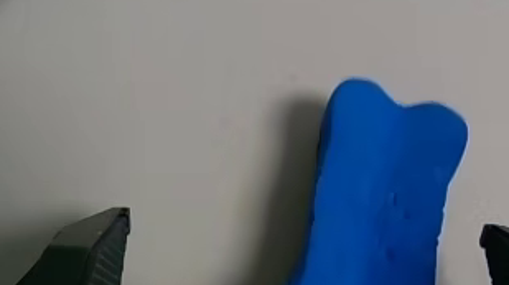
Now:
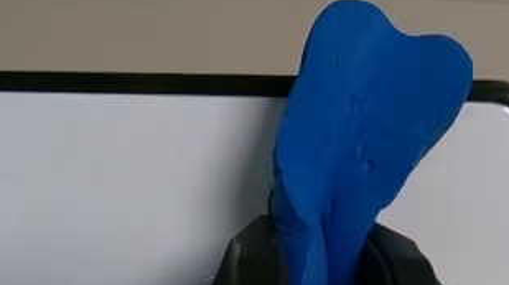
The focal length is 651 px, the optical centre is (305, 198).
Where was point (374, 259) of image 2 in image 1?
on the gripper
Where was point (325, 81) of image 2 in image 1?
moved
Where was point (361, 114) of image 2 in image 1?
moved
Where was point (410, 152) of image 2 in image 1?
moved
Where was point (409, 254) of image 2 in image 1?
on the gripper
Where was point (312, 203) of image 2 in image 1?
moved
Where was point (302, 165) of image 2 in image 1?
moved
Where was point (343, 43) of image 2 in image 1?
moved
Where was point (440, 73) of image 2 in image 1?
moved
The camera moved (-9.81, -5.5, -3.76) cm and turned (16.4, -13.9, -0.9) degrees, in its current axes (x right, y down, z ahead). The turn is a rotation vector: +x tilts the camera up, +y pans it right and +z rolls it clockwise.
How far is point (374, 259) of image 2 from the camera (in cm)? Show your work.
In image 1: it moves with the camera, so can't triangulate
Depth ~ 11.9 cm
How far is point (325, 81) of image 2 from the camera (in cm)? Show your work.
In image 1: it moved, so can't triangulate
Depth ~ 12.9 cm
